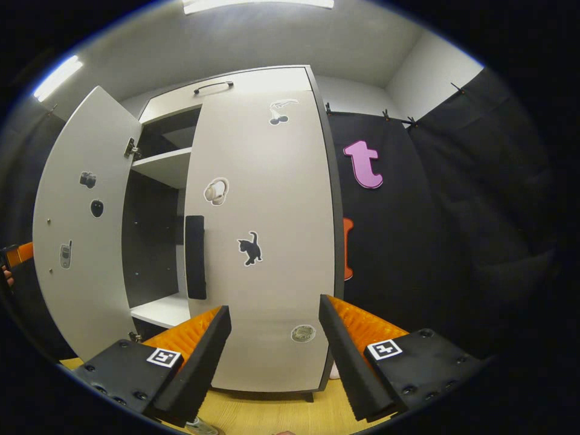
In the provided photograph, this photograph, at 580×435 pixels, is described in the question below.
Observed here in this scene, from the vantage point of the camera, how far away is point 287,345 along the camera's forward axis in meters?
0.279

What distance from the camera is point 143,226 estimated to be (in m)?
0.445

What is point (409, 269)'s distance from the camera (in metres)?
0.788

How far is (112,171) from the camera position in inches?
11.94

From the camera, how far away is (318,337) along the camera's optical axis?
0.925 feet

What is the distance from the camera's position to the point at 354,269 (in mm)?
838

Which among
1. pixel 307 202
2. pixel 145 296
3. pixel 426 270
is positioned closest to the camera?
pixel 307 202

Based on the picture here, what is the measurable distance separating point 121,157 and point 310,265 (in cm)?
53.0

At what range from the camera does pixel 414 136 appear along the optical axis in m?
0.879

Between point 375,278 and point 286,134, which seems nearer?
point 286,134

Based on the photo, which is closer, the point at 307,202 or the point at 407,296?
the point at 307,202

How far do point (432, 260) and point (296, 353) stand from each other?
2.800 ft

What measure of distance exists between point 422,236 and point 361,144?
61.9 centimetres

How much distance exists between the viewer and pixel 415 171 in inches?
33.54

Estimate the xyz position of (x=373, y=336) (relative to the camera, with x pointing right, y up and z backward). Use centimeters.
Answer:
(4.9, -7.3, -8.1)

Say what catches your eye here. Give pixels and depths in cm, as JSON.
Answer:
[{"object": "long dark handle", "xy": [194, 257], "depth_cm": 27.3}, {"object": "cat sticker", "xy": [251, 248], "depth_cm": 30.2}, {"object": "cabinet", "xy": [243, 79], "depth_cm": 38.3}]

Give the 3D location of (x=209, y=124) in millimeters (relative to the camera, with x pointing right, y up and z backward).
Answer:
(-165, 226, -341)

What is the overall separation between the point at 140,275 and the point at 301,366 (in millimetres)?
501
